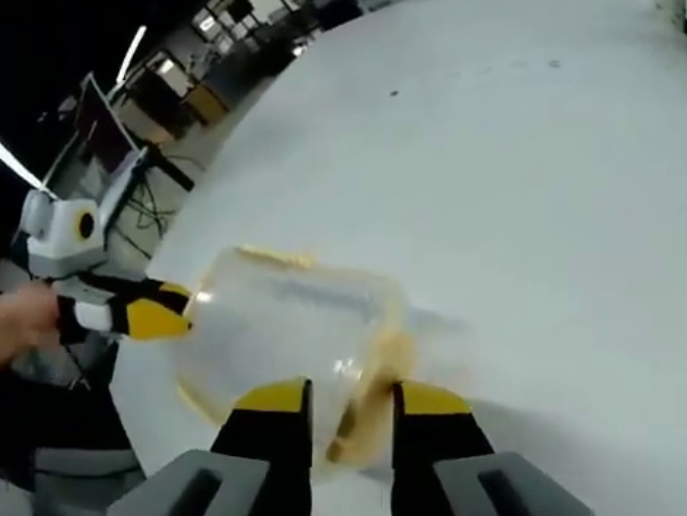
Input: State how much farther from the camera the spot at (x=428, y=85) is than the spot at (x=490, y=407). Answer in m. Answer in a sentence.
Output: How much farther the spot at (x=428, y=85) is than the spot at (x=490, y=407) from the camera: 0.191 m.
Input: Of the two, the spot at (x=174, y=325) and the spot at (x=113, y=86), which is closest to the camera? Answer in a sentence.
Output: Of the spot at (x=174, y=325) and the spot at (x=113, y=86), nearest the camera position is the spot at (x=174, y=325).
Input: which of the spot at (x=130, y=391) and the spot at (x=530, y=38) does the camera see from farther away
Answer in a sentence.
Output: From the camera's viewpoint, the farther of the spot at (x=130, y=391) and the spot at (x=530, y=38) is the spot at (x=130, y=391).
